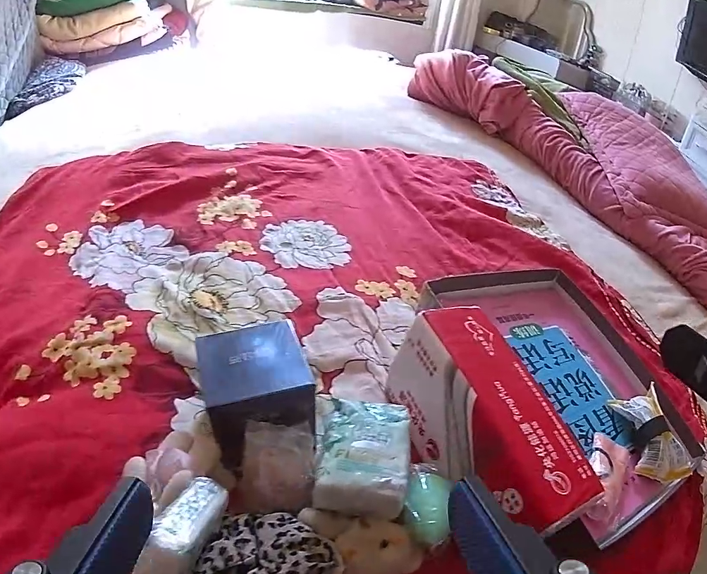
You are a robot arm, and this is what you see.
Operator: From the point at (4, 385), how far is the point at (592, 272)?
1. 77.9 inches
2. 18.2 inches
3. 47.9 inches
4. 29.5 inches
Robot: 4.
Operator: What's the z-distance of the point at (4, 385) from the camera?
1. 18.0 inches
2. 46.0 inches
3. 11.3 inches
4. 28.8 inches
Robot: 3.
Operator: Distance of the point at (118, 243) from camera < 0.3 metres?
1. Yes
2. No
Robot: 2.
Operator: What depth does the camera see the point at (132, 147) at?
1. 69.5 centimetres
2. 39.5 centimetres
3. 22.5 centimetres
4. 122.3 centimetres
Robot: 1.
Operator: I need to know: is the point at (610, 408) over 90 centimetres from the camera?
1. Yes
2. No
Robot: 2.
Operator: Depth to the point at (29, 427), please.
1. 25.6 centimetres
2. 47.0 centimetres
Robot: 1.
